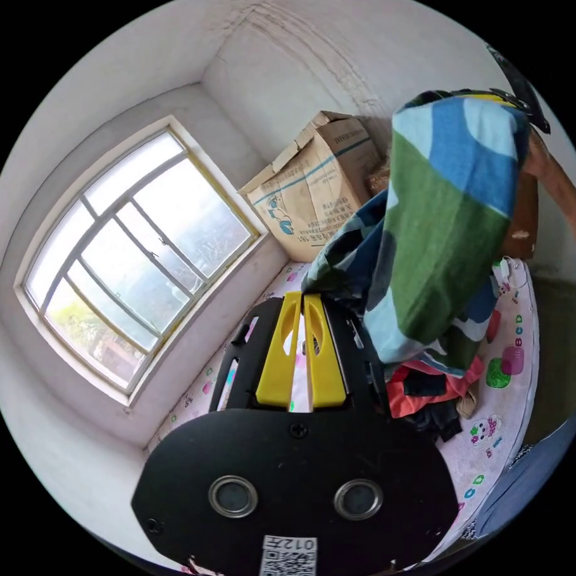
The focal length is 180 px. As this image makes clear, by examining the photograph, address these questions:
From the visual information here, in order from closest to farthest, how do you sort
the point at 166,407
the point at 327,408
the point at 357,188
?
the point at 327,408
the point at 357,188
the point at 166,407

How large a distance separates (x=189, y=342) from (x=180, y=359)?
19.9 cm

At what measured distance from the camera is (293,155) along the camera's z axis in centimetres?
96.6

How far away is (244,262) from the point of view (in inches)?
72.70

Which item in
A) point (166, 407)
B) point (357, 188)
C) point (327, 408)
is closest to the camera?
point (327, 408)

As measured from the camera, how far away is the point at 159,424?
1263 millimetres

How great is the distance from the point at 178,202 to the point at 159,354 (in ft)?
5.034

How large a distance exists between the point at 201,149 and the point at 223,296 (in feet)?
5.197

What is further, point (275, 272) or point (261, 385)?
point (275, 272)

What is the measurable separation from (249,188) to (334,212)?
0.916 meters

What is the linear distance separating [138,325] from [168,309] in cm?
36.9

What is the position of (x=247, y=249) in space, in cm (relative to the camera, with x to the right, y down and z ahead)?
(-47.0, -44.2, 198.9)

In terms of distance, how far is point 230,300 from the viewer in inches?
70.25

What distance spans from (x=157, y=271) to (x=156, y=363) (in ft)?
2.927

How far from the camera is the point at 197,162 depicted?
1543mm

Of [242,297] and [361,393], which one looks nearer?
[361,393]

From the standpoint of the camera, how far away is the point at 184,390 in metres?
1.483

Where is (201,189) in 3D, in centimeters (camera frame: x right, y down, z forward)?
(-94.5, -107.6, 164.9)

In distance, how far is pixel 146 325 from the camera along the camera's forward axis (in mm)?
1439

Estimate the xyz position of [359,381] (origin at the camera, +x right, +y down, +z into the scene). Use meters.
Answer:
(0.029, 0.039, 0.064)

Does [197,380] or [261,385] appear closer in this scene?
[261,385]

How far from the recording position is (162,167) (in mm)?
1335

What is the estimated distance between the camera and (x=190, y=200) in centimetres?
160.5
